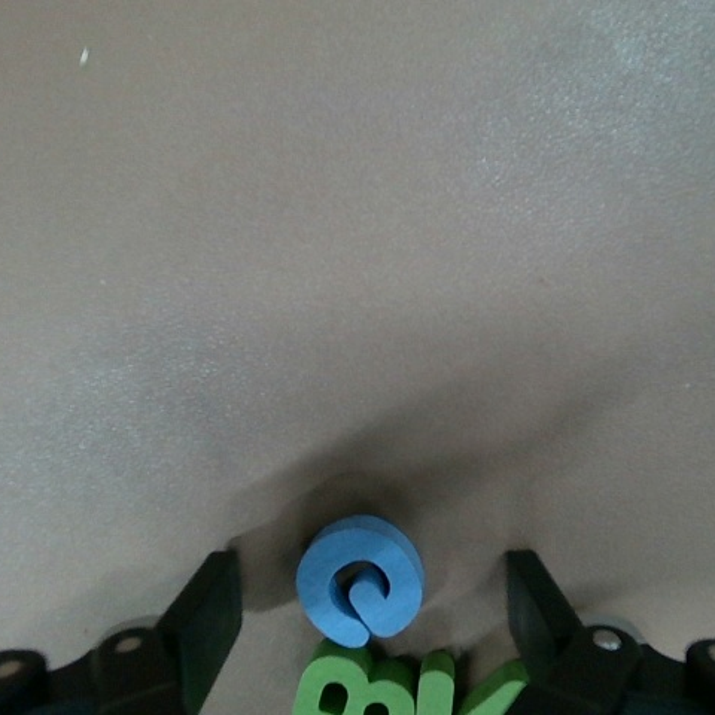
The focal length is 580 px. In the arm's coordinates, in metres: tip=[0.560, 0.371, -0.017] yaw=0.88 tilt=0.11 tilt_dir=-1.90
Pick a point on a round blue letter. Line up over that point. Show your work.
Round blue letter: pixel (361, 577)
Spot straight below the gripper: (373, 569)
Error right in the picture ≈ 0.000 m
Error up in the picture ≈ 0.006 m
Picture right, in the arm's axes = (cos(yaw), sin(yaw)) = (cos(0.88), sin(0.88)) = (0.637, 0.771)
Picture up, in the arm's axes = (-sin(yaw), cos(yaw)) = (-0.771, 0.637)
Move = error right × picture right + error up × picture up = 0.000 × (0.637, 0.771) + 0.006 × (-0.771, 0.637) = (-0.005, 0.004) m
Target = tip + move = (0.560, 0.371) + (-0.005, 0.004) = (0.555, 0.375) m
Length of the move = √((-0.005)² + 0.004²) = 0.006 m
Lined up already (within 0.02 m)? 0.006 < 0.02, so yes
